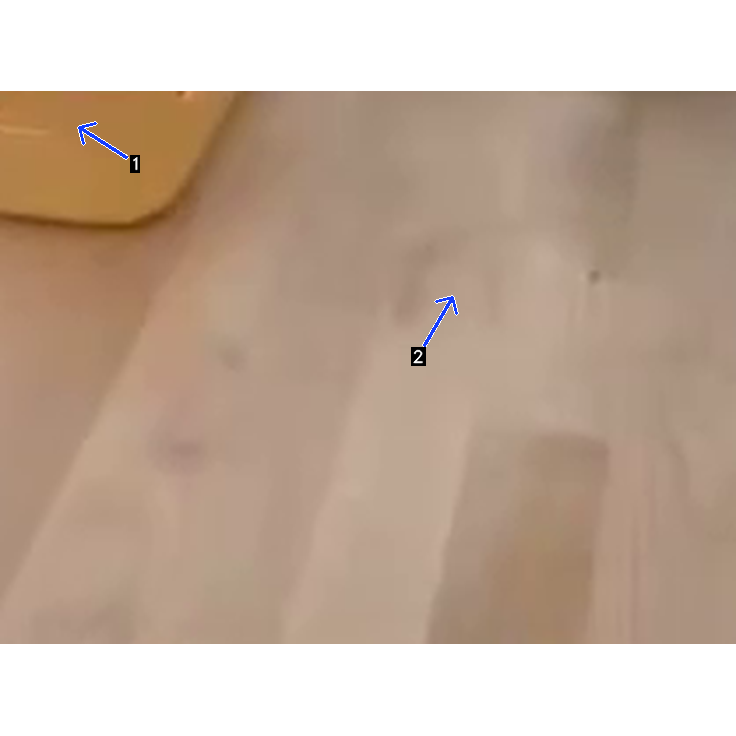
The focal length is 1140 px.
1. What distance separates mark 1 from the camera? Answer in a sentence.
Mark 1 lies at roughly 47.4 centimetres from the camera.
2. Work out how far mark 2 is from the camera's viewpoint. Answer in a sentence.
The depth of mark 2 is 47.8 centimetres.
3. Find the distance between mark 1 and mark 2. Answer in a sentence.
In the real scene, mark 1 and mark 2 are separated by 16.7 centimetres, point to point.
